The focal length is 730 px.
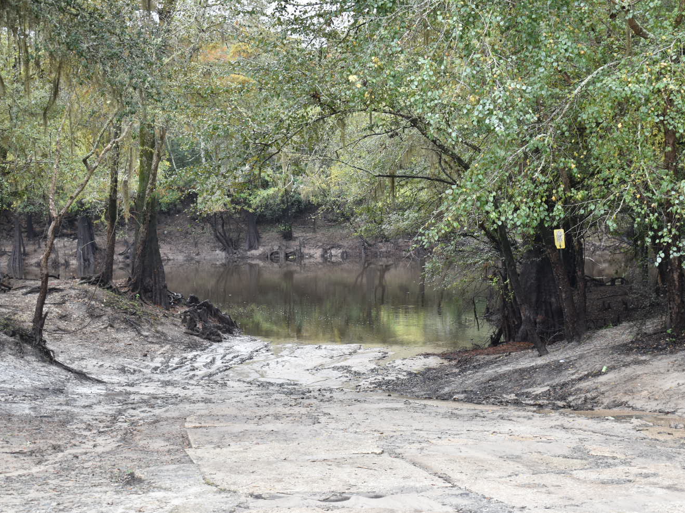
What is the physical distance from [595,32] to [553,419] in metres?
4.99

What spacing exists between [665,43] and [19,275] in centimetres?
3949

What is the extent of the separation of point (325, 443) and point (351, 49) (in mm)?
6224

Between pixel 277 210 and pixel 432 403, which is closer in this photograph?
pixel 432 403

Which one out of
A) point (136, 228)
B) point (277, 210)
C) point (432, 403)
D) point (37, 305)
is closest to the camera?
point (432, 403)

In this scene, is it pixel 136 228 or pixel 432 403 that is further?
pixel 136 228

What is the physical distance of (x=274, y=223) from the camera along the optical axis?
2459 inches

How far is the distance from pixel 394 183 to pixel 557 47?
8.26m

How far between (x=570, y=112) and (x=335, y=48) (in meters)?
4.37

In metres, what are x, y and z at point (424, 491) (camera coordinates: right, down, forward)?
(0.51, 1.48, 4.62)

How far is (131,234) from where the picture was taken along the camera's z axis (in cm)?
5981

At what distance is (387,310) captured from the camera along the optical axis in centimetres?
2731

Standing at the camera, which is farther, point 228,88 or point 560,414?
point 228,88

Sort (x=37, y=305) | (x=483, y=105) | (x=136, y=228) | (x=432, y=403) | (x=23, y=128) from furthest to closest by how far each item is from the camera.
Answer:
1. (x=136, y=228)
2. (x=23, y=128)
3. (x=37, y=305)
4. (x=432, y=403)
5. (x=483, y=105)

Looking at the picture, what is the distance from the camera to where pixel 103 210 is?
30998 mm

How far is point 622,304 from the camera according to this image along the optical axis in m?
15.3

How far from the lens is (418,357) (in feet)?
55.1

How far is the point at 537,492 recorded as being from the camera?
459cm

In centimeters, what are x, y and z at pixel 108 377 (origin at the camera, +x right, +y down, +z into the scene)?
(-420, 218, 1299)

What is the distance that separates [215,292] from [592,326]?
74.2 ft

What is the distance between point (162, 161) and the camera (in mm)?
25138

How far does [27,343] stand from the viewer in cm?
1162

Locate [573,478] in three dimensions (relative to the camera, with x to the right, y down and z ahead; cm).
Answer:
(155, 149, 500)
